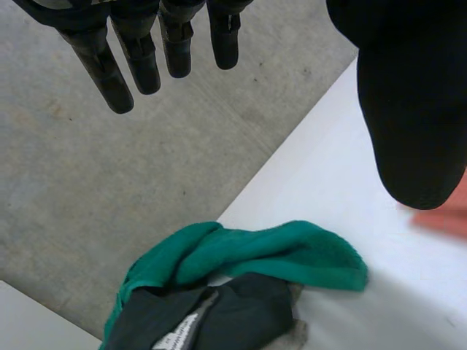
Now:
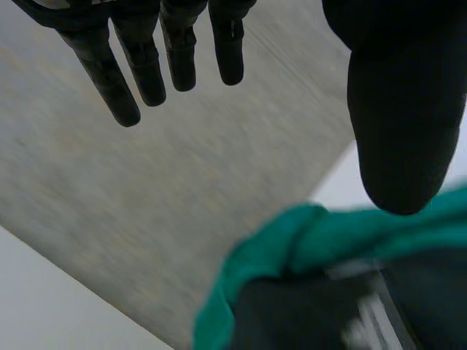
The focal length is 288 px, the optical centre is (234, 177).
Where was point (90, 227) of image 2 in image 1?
[20, 235]
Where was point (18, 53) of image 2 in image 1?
out of view
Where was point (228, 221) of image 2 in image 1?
[150, 230]
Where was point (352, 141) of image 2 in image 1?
[265, 161]
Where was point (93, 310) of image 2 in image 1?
[20, 308]
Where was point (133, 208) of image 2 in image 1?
[62, 219]
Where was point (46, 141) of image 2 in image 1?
out of view
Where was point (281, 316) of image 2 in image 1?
[136, 322]
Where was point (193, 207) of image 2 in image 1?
[117, 218]
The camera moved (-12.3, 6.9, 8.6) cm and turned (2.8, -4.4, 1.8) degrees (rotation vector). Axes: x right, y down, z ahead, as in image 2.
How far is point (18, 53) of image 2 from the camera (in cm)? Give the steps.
Same point in image 1: out of view, so can't triangulate
Depth by eye ~ 47.6 cm
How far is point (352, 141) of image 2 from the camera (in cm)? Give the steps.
Same point in image 1: (265, 161)
Lens distortion: small
Corrected for the turn = (265, 161) rotated by (-2.8, 4.4, -1.8) degrees = (287, 174)
Parallax in x = 287 - 352 = -65 px
Pixels from centre = 287 - 234 = 53 px
Depth = (focal length * move right - pixels from centre * move ahead) / parallax = (288 * (-12.3) - 53 * 8.6) / (-65) = (-3542.4 - 455.8) / (-65) = -3998.2 / (-65) = 61.5 cm
